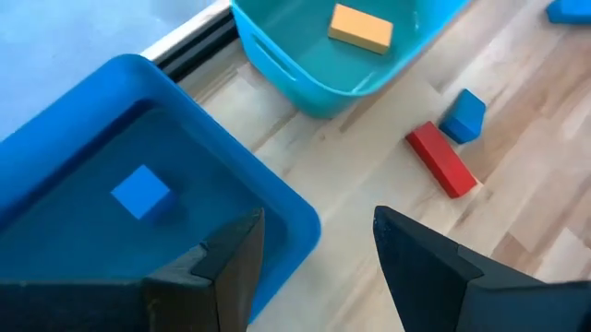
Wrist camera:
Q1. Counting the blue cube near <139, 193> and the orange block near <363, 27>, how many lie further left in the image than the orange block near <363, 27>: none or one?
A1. one

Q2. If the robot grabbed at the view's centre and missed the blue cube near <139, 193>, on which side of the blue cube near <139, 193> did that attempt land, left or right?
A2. right

